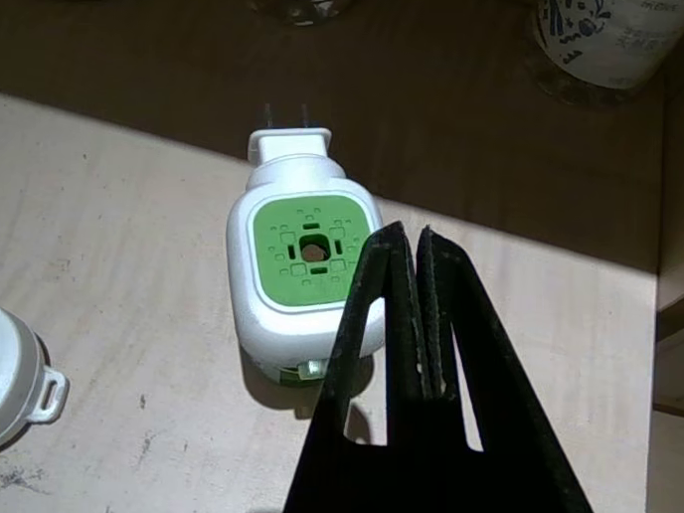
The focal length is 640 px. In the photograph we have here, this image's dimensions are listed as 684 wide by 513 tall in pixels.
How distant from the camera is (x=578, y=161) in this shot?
1.060 feet

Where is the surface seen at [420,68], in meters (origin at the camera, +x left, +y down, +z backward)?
(-0.040, -0.098, -0.337)

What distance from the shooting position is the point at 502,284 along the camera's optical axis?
0.289 meters

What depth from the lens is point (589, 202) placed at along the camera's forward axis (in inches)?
12.35

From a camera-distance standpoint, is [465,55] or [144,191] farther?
[465,55]

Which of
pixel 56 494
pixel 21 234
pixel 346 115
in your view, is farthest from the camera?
pixel 346 115

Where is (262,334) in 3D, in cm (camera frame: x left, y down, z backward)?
(2.3, 2.3, -18.7)

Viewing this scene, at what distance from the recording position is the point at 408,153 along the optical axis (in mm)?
313

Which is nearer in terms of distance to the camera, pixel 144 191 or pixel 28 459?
pixel 28 459

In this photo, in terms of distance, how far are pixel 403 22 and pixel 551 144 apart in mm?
103

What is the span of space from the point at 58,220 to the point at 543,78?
24.5 cm

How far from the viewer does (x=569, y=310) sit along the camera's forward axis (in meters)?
0.288

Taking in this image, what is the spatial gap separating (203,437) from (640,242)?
0.220m

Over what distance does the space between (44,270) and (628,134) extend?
0.289m

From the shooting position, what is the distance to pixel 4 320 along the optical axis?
229 millimetres

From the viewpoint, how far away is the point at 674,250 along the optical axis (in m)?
0.294

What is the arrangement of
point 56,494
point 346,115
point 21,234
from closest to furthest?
point 56,494
point 21,234
point 346,115

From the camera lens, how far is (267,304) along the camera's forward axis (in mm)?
187

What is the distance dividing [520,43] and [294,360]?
0.244m

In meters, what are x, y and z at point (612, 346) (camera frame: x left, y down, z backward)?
(-0.120, 0.040, -0.282)

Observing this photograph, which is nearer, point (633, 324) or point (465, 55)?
point (633, 324)

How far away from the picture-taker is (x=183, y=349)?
26.0 centimetres

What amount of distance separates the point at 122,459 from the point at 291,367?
0.292ft
